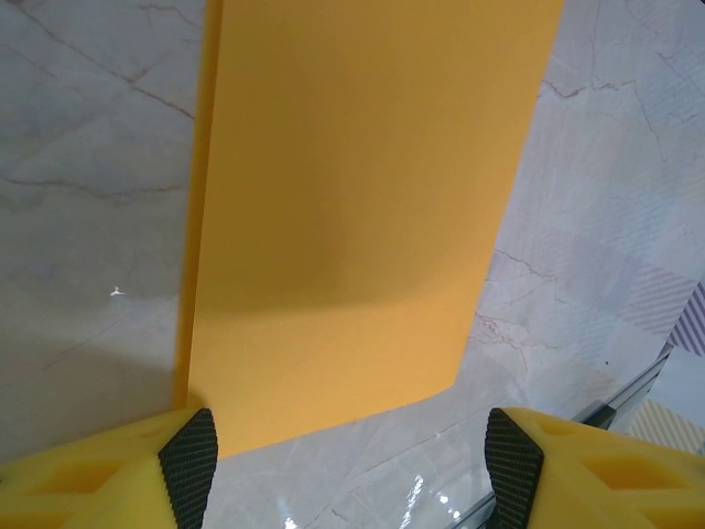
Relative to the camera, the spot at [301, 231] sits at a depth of 9.4 centimetres.
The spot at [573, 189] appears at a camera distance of 17.3 centimetres.
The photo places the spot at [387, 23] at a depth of 8.6 centimetres.
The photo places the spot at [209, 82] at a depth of 7.0 centimetres.
